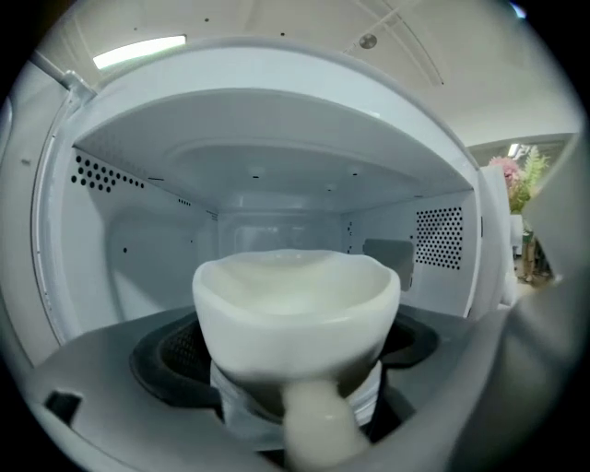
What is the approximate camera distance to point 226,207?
0.752 feet

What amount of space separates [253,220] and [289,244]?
9.2cm

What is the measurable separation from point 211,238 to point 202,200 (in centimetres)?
9.8

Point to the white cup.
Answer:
[295,296]

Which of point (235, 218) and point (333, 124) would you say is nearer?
point (333, 124)

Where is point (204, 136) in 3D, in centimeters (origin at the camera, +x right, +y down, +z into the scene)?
(-4.3, -4.7, 5.1)

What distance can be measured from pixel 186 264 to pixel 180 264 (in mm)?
17

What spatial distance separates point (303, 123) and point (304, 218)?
25.3 centimetres

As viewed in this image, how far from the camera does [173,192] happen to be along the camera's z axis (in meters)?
0.11

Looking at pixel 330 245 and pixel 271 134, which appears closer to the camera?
pixel 271 134

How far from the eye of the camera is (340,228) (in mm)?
322

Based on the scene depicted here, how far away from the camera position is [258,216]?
0.28 m

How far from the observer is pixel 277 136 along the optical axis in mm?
59

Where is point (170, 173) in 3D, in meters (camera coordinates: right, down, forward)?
(-0.093, -0.047, 0.079)

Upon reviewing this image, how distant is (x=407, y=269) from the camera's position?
15.8 centimetres

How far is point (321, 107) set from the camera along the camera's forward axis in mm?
38

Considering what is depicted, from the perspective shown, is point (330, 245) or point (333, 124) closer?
point (333, 124)

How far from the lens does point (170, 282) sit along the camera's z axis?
0.12 metres
